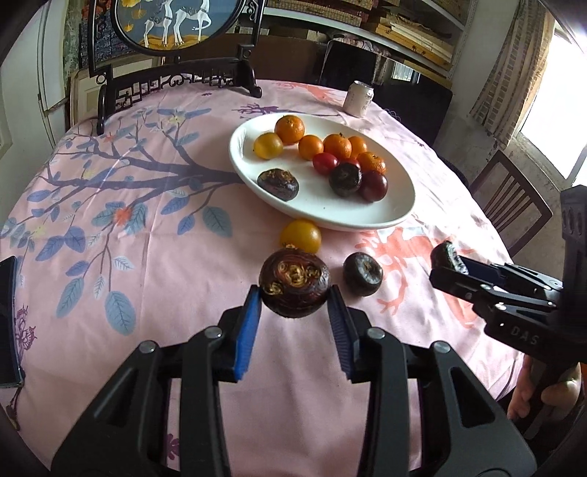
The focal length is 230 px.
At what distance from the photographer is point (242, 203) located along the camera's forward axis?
0.24 metres

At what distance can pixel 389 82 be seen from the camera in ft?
3.40

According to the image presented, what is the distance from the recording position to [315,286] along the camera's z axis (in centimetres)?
11.7

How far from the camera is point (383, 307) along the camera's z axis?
19.3 centimetres

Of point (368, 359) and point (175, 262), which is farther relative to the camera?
point (175, 262)

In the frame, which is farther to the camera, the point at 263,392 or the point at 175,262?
the point at 175,262

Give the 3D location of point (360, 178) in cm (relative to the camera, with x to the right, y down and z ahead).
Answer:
(7.8, -6.4, 25.3)

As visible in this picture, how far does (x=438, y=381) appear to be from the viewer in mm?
46

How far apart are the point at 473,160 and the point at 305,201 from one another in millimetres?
1597

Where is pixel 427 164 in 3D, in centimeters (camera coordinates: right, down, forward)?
(29.3, -15.1, 41.6)

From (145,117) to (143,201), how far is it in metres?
0.25

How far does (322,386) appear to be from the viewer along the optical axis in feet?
0.45

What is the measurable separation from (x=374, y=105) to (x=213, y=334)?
77.2 centimetres

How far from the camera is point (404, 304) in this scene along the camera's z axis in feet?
0.65

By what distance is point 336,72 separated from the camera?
979 mm

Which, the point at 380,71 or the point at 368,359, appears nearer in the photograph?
the point at 368,359

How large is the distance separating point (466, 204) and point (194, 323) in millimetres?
478

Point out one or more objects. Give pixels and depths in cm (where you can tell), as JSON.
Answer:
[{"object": "yellow-orange fruit", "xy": [301, 235], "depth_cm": 18.8}, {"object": "counter", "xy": [147, 257], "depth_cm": 17.3}, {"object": "white plate", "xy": [323, 217]}]
